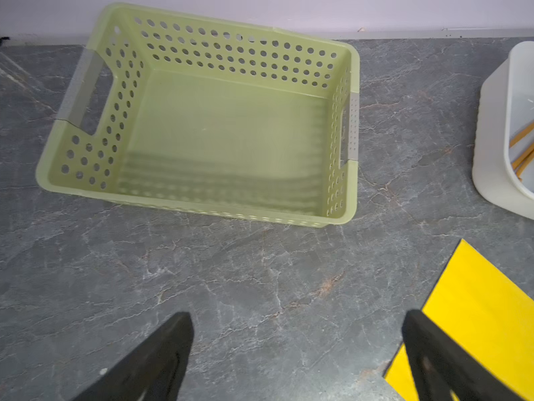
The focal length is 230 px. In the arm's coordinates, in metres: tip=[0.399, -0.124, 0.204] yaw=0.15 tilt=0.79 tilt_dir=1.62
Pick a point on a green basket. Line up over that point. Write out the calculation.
Green basket: pixel (226, 134)
Spot straight below the gripper: (274, 295)
Error right in the image ≈ -0.074 m
Error up in the image ≈ 0.196 m
Image right, in the arm's axes = (cos(yaw), sin(yaw)) = (cos(0.15), sin(0.15)) = (0.989, 0.149)
Image up, in the arm's axes = (-sin(yaw), cos(yaw)) = (-0.149, 0.989)
Move = error right · image right + error up · image up = -0.074 · (0.989, 0.149) + 0.196 · (-0.149, 0.989) = (-0.102, 0.183) m
Target = tip + move = (0.399, -0.124) + (-0.102, 0.183) = (0.297, 0.059) m
Length of the move = √((-0.102)² + 0.183²) = 0.210 m
Lined up to begin with (within 0.02 m)? 0.210 ≥ 0.02, so no
